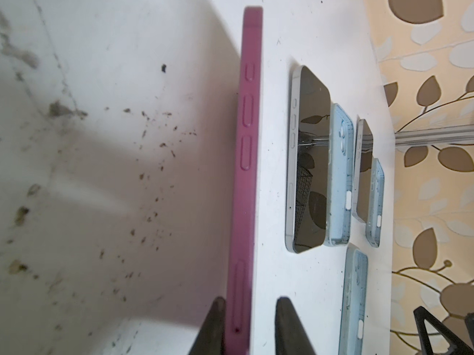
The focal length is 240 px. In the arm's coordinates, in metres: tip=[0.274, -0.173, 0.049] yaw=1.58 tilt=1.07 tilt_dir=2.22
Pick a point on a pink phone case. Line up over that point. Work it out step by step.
Pink phone case: at (238, 301)
Going straight down, the gripper lands at: (188, 294)
Gap right in the image ≈ -0.020 m, after correcting for the viewing angle (in raw pixels, the point is right of the landing spot)
Gap up in the image ≈ 0.012 m, after correcting for the viewing angle (in raw pixels, the point is below the landing spot)
Image right, in the arm's axes = (cos(yaw), sin(yaw)) = (cos(1.58), sin(1.58)) = (-0.009, 1.000)
Image up, in the arm's axes = (-sin(yaw), cos(yaw)) = (-1.000, -0.009)
Move = gap right × image right + gap up × image up = -0.020 × (-0.009, 1.000) + 0.012 × (-1.000, -0.009) = (-0.012, -0.020) m
Target = tip + move = (0.274, -0.173) + (-0.012, -0.020) = (0.262, -0.193) m
Distance to move = √((-0.012)² + (-0.020)²) = 0.023 m
Already lined up (within 0.02 m)? 0.023 ≥ 0.02, so no
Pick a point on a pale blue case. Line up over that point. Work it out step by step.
Pale blue case: at (342, 138)
Going straight down, the gripper lands at: (188, 294)
Gap right in the image ≈ 0.245 m
Gap up in the image ≈ 0.114 m
Image right, in the arm's axes = (cos(yaw), sin(yaw)) = (cos(1.58), sin(1.58)) = (-0.009, 1.000)
Image up, in the arm's axes = (-sin(yaw), cos(yaw)) = (-1.000, -0.009)
Move = gap right × image right + gap up × image up = 0.245 × (-0.009, 1.000) + 0.114 × (-1.000, -0.009) = (-0.116, 0.244) m
Target = tip + move = (0.274, -0.173) + (-0.116, 0.244) = (0.158, 0.071) m
Distance to move = √((-0.116)² + 0.244²) = 0.270 m
Already lined up (within 0.02 m)? 0.270 ≥ 0.02, so no
